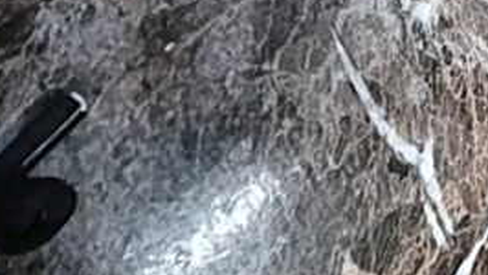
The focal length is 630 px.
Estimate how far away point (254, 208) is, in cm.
13.7
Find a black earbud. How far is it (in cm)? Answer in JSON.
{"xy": [32, 187], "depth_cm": 11.0}
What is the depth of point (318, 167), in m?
0.15
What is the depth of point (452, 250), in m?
0.17
